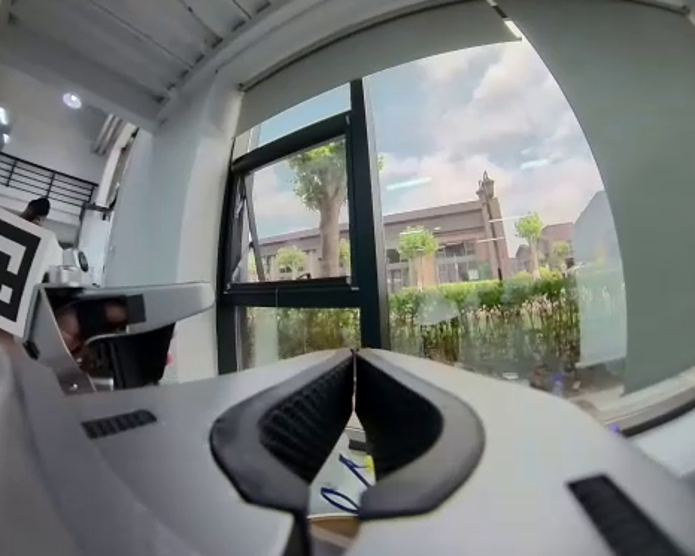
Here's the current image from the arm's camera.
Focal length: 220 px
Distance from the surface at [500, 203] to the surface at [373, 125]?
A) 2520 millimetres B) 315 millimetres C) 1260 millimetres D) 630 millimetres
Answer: D
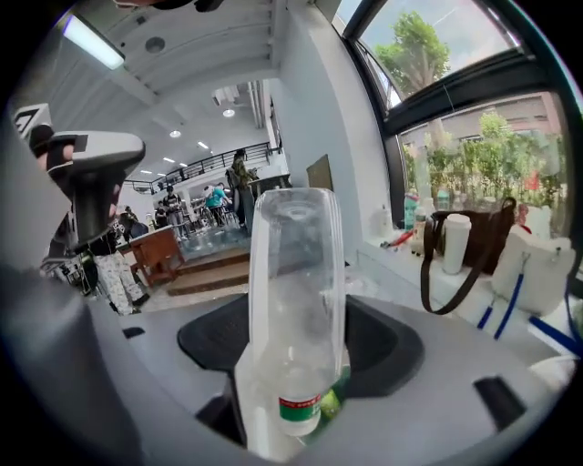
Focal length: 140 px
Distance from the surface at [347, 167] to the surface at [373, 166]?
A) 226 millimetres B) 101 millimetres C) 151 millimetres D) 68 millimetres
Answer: C
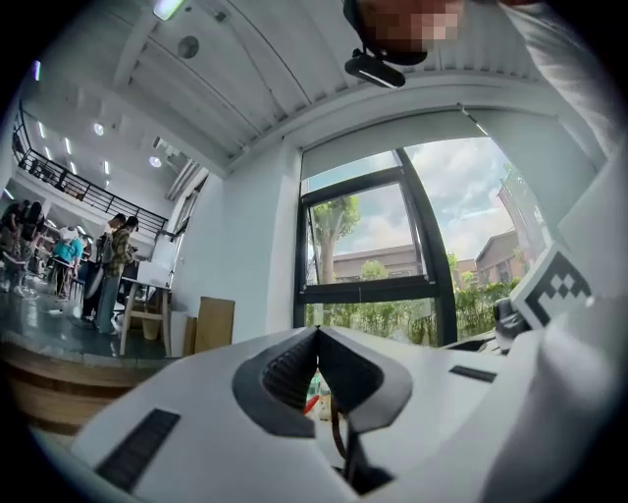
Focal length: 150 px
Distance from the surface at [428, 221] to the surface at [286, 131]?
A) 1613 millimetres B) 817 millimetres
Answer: A
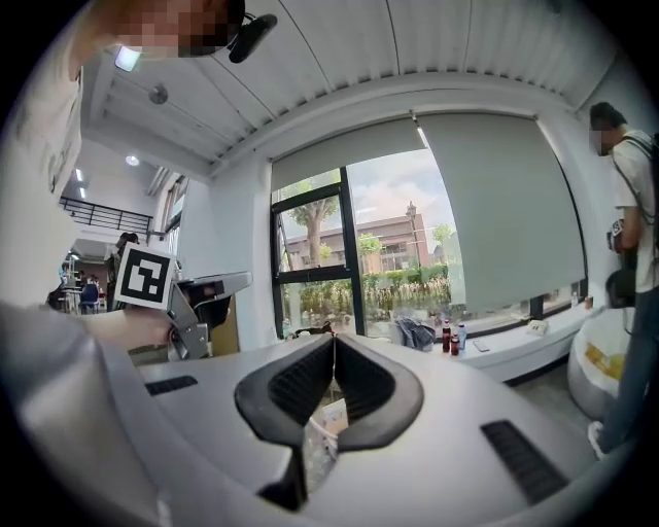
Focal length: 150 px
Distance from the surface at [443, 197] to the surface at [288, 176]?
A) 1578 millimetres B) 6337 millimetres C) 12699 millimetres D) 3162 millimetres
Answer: A
